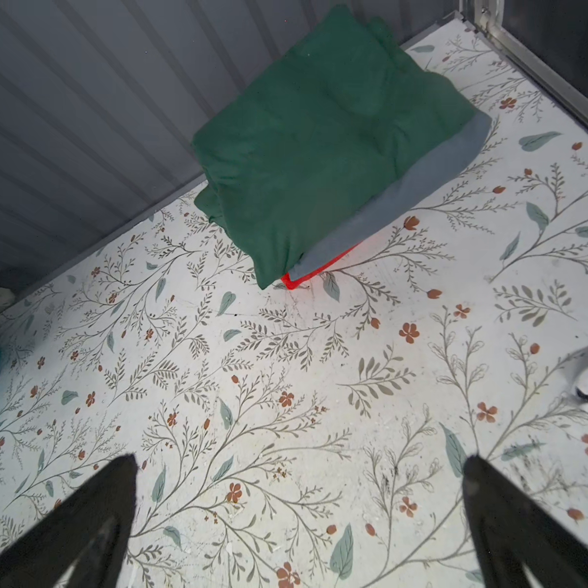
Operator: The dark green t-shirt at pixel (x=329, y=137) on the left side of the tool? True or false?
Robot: False.
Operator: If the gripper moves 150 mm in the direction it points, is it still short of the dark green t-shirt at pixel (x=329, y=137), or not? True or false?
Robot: True.
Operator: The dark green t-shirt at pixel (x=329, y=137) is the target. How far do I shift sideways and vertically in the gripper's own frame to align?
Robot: Right by 29 mm and up by 67 mm.
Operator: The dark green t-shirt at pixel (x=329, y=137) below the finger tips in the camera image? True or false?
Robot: False.
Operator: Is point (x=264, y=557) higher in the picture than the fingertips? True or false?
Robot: False.
